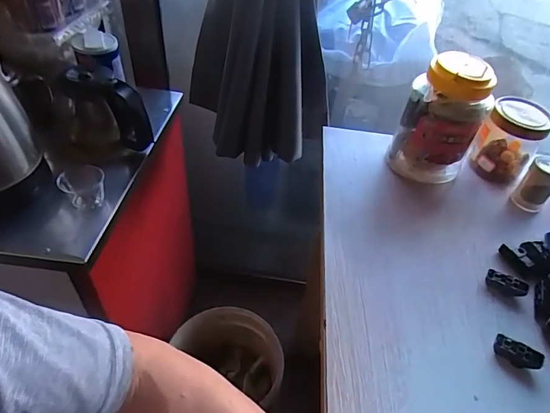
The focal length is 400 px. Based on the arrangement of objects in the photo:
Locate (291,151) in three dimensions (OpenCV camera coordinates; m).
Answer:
(0.030, -0.096, 0.703)

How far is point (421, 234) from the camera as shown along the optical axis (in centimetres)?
51.9

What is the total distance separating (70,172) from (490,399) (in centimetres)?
56.6

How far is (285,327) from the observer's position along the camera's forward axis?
126.5 centimetres

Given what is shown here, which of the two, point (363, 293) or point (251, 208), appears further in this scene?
point (251, 208)

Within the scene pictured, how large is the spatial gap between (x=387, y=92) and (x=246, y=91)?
22.38 inches

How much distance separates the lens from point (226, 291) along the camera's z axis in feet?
4.234

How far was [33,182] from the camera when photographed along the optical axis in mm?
589

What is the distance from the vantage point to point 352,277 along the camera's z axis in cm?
46.5

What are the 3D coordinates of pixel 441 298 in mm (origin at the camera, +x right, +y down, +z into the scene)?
(189, 104, 441)

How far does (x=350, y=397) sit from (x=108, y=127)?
512 mm

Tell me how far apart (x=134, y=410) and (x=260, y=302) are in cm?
99.3

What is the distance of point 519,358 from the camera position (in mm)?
388

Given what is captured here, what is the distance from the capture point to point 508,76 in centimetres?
115.2

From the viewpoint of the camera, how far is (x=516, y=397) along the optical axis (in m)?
0.373

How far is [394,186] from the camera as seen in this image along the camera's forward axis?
58.8 centimetres

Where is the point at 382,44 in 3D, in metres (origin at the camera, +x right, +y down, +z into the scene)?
(0.285, -0.427, 1.038)

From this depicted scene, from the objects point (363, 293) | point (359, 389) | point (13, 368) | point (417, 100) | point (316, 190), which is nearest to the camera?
point (13, 368)

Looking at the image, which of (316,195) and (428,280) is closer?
(428,280)

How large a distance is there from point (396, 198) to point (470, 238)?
114 mm

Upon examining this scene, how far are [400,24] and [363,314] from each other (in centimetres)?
91.8

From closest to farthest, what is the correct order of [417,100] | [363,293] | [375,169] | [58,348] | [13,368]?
1. [13,368]
2. [58,348]
3. [363,293]
4. [417,100]
5. [375,169]

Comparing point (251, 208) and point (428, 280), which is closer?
point (428, 280)
